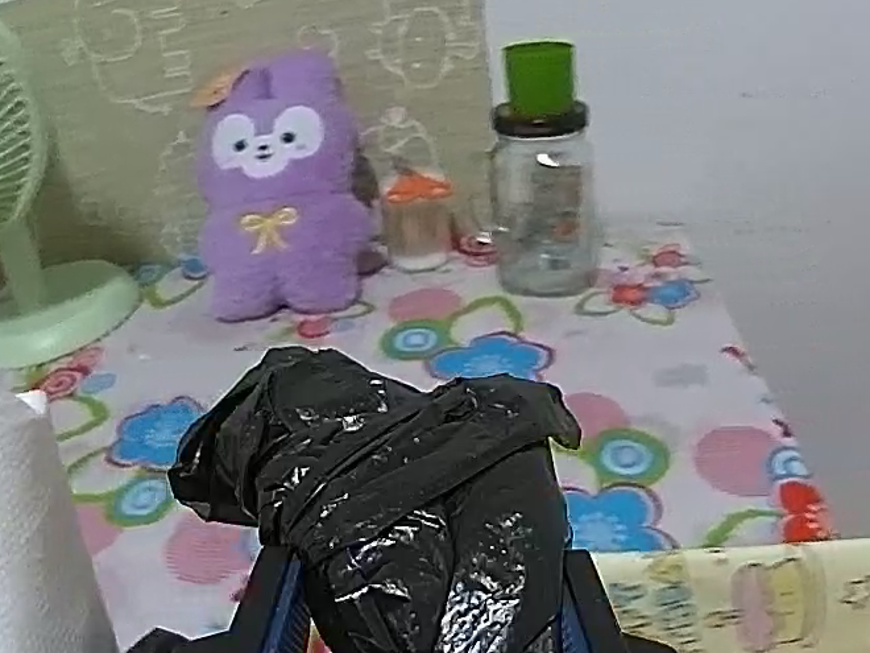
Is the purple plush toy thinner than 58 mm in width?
no

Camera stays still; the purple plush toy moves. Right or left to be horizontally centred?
right

